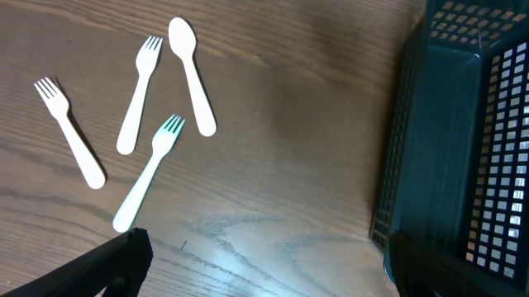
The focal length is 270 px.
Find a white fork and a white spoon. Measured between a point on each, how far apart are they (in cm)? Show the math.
White fork: pixel (54, 98), depth ≈ 34.8 cm
White spoon: pixel (183, 40), depth ≈ 35.0 cm
Gap in the image plane ≈ 18.6 cm
Depth gap = 35.0 − 34.8 = 0.2 cm
Total distance = √(gap in the image plane² + depth gap²) = √(18.6² + 0.2²) = 18.6 cm
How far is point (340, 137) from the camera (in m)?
0.335
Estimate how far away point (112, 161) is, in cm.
34.0
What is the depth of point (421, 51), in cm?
27.3
